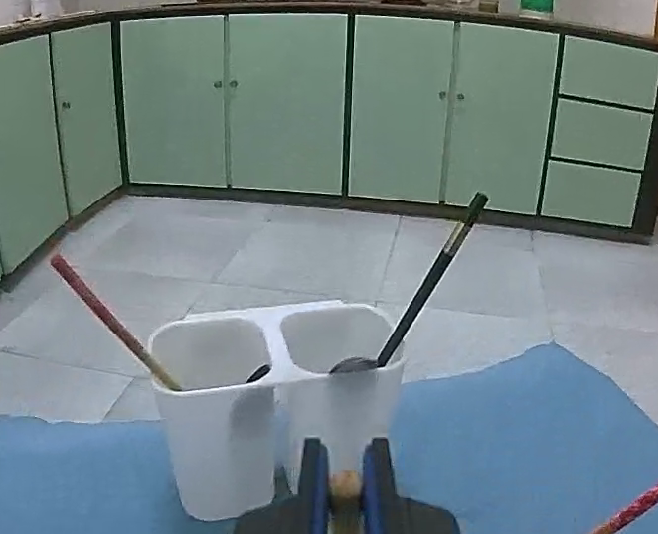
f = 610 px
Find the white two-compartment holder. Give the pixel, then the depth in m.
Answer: (274, 396), 0.35 m
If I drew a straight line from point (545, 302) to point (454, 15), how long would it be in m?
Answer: 1.03 m
